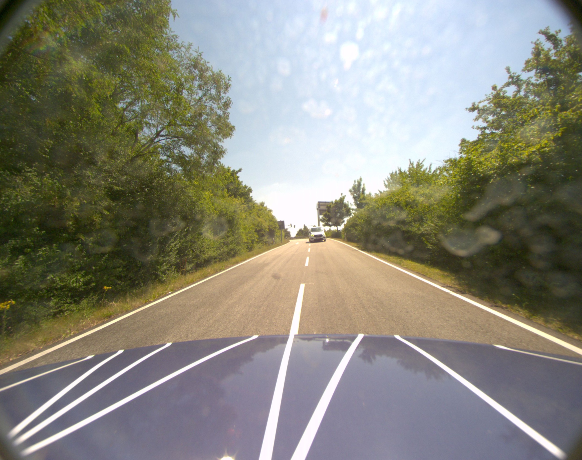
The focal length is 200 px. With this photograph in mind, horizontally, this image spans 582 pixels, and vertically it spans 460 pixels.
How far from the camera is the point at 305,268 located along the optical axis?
887 centimetres

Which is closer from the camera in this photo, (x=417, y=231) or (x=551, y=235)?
(x=551, y=235)

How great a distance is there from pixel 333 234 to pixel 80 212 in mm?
36031

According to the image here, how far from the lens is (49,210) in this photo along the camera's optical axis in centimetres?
437

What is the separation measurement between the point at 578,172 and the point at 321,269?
6.92 m

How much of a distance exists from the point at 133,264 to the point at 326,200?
4761 centimetres

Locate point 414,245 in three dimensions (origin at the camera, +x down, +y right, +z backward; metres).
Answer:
(0.68, 6.15, -10.25)

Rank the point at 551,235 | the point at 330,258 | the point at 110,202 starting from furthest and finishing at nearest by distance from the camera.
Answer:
the point at 330,258 → the point at 110,202 → the point at 551,235

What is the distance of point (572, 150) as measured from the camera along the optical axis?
3968 mm

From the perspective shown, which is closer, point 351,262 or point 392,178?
point 351,262

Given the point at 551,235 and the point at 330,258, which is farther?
the point at 330,258

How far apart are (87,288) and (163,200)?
150 inches

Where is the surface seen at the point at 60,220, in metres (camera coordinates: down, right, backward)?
(-0.28, -5.41, -4.76)

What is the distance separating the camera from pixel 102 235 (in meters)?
5.55

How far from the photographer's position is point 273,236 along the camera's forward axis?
2744cm

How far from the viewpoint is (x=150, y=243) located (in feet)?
22.8

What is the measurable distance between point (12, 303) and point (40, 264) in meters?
0.96

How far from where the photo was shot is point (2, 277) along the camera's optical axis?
3612 mm

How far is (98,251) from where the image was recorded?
18.4ft

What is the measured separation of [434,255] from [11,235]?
13316 mm

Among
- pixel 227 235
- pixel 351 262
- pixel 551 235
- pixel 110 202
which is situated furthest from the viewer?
pixel 227 235

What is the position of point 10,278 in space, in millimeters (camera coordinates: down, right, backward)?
(795, -4878, -3541)

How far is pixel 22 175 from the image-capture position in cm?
458
